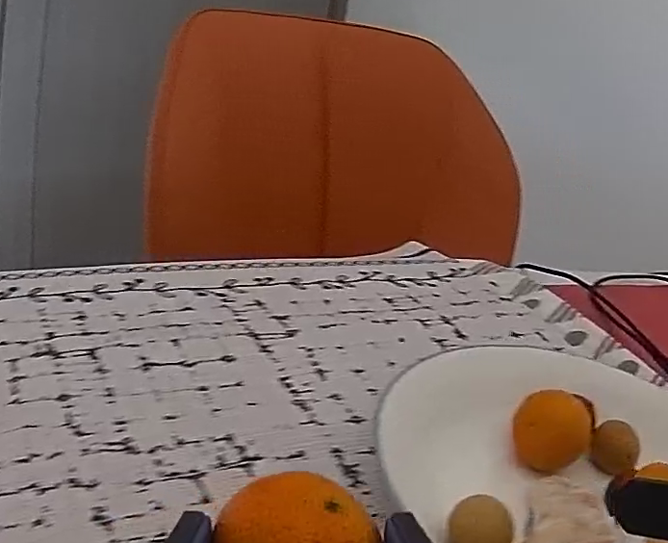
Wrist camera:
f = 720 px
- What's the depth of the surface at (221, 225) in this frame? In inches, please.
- 27 inches, roughly.
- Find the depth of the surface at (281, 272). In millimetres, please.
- That's 487 millimetres.
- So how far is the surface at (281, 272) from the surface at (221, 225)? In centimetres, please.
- 21 centimetres
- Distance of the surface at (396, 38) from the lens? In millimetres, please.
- About 860 millimetres.
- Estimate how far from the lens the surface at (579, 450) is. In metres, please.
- Looks like 0.32 metres.
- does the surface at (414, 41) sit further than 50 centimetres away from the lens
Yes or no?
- Yes.
